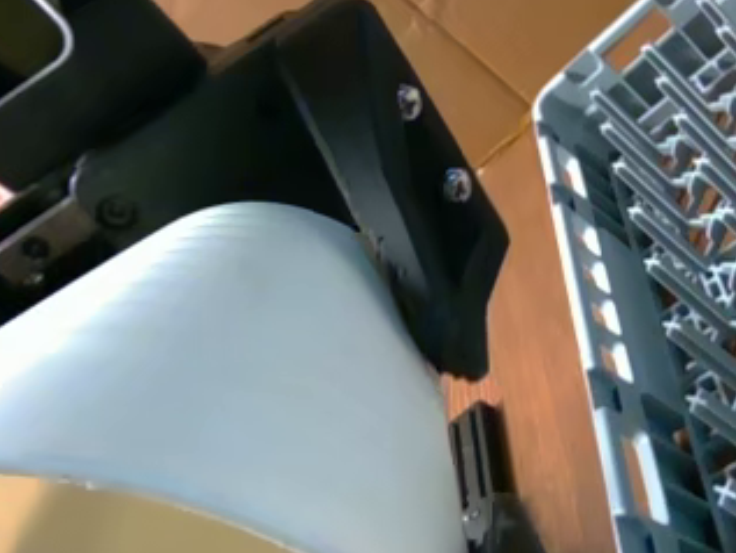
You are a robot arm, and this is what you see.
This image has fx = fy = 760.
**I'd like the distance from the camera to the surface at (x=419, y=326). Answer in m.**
0.121 m

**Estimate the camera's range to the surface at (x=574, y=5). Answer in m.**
0.767 m

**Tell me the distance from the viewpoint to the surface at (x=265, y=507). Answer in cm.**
6.5 cm

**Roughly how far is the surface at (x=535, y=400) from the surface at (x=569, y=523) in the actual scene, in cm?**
12.0 cm

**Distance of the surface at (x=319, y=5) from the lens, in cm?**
15.3 cm

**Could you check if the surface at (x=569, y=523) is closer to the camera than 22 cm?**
no

